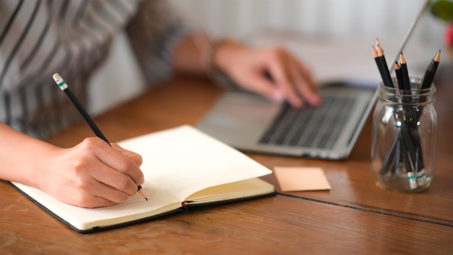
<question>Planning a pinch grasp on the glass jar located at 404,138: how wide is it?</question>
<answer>7.0 centimeters</answer>
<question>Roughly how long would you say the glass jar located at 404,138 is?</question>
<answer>12.4 centimeters</answer>
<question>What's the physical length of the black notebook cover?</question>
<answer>27.7 centimeters</answer>
